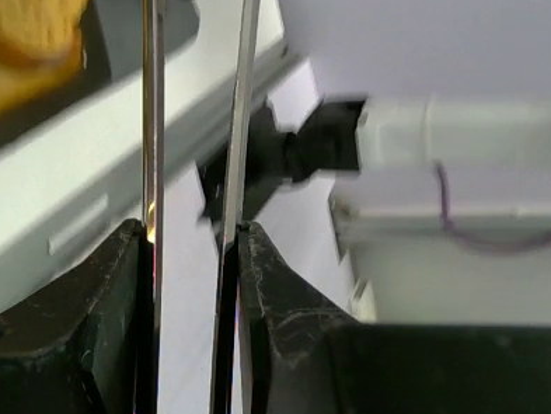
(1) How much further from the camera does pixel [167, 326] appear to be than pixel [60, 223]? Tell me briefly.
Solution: Measured from the camera, pixel [167, 326] sits behind pixel [60, 223] by 4.5 inches.
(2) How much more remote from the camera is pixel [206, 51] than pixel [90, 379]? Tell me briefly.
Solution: The depth of pixel [206, 51] exceeds that of pixel [90, 379] by 19.9 inches.
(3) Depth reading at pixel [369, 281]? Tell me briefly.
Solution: The z-distance from the camera to pixel [369, 281] is 41.5 inches.
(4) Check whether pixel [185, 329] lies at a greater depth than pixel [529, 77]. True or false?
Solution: false
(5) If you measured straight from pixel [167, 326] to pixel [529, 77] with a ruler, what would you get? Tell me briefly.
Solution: As the crow flies, pixel [167, 326] to pixel [529, 77] is 23.8 inches.
